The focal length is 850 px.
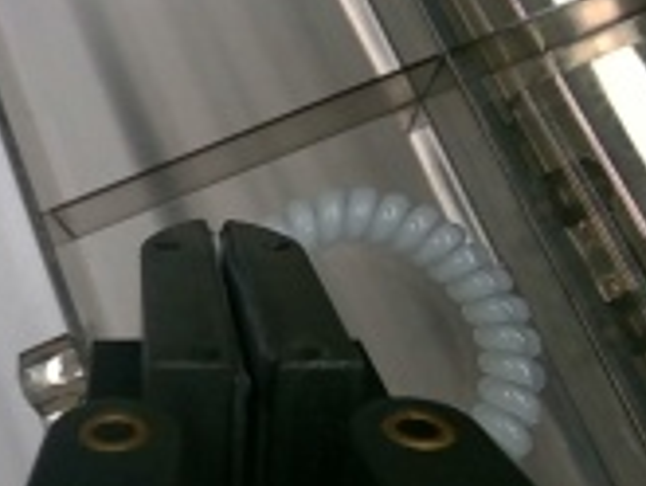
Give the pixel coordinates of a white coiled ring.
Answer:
[460,295]

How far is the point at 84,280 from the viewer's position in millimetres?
199

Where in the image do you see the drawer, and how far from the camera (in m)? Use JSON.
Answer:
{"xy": [178, 17], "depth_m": 0.222}

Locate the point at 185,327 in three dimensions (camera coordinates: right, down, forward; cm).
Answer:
(-1.4, 0.8, 8.3)

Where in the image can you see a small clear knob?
(48, 374)

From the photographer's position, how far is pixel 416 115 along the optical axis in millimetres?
225

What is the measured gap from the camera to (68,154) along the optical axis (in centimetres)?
20.7

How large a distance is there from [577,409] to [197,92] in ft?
0.38

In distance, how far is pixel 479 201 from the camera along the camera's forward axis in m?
0.21

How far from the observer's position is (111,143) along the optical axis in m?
0.21

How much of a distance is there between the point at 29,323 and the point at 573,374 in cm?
12.3

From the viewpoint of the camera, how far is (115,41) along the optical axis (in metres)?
0.22

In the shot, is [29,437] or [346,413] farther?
[29,437]

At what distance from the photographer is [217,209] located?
0.21 m

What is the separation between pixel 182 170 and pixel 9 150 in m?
0.04

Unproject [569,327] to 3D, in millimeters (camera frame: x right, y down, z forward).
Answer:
(52, 18, 203)

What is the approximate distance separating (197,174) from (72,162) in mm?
32

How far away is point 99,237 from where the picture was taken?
203 millimetres

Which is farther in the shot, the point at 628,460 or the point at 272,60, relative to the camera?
the point at 272,60

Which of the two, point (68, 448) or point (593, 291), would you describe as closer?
point (68, 448)
